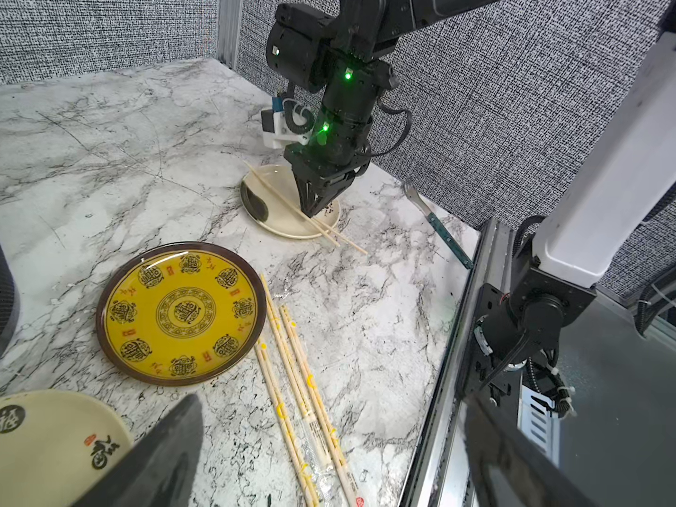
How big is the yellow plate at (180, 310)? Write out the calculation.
True size: about 14.0 cm
Opposite edges: (181, 243), (181, 385)
Size in the image = 385 - 243 = 142 px
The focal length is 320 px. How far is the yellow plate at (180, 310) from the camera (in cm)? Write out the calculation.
Distance = focal length * true size / size in the image = 320 * 14.0 / 142 = 31.5 cm
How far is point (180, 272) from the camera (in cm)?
33.6
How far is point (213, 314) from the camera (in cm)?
31.8
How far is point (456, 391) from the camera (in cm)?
35.1
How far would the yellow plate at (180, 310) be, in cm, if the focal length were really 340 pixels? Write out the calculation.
Distance = focal length * true size / size in the image = 340 * 14.0 / 142 = 33.5 cm
